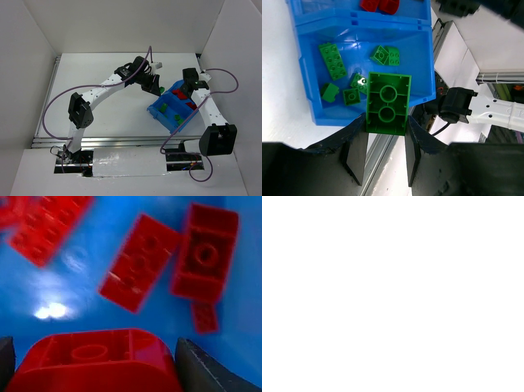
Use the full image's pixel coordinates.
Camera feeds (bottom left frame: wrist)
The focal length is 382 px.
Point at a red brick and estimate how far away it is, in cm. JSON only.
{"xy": [90, 379], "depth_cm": 11.6}
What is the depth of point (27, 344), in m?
0.302
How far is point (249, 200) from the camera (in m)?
0.227
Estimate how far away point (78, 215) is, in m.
0.268
